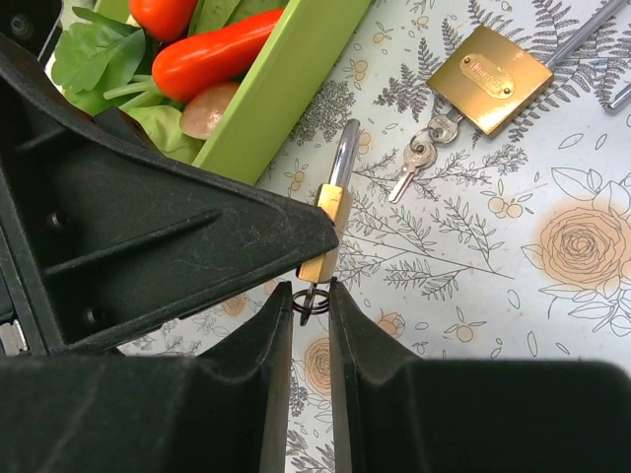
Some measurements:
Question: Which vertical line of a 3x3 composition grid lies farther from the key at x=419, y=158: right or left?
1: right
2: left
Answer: 2

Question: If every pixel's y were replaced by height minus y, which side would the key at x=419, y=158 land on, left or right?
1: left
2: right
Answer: 2

